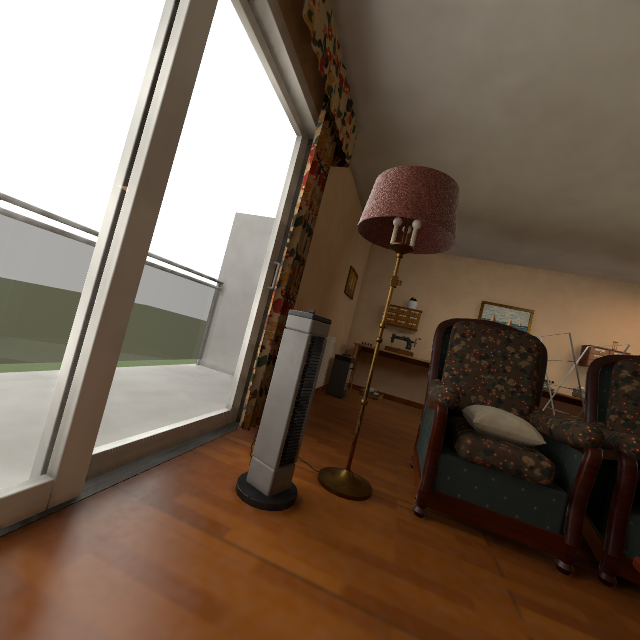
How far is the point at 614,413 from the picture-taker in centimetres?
180.8

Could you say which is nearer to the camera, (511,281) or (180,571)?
(180,571)

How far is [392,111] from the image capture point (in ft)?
7.372

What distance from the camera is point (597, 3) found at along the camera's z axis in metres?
1.350

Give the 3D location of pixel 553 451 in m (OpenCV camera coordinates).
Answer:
(1.224, 0.689, 1.616)

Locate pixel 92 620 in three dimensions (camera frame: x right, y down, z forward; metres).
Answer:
(-0.515, 0.680, 0.698)

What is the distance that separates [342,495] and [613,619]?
106.5 cm

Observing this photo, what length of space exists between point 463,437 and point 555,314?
397.4cm

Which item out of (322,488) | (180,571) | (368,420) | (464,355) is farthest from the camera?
(368,420)

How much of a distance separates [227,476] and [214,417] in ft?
1.713

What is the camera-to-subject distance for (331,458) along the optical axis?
6.442 feet

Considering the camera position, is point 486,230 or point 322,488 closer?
point 322,488

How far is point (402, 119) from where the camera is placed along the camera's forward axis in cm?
230.0

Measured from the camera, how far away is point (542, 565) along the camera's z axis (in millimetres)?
1363

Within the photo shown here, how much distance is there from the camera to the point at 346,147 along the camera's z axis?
7.706ft

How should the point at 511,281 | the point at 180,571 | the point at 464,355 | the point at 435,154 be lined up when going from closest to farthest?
the point at 180,571, the point at 464,355, the point at 435,154, the point at 511,281

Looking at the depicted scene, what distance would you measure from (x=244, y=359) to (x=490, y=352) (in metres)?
1.628

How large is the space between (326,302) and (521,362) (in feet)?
6.377

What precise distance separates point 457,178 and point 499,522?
269.4 cm

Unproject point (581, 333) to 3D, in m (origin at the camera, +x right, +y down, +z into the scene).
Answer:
(3.636, 0.188, 4.287)

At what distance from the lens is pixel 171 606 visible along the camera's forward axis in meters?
0.774

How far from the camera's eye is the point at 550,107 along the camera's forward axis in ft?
6.236

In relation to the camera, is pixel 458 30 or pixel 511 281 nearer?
pixel 458 30
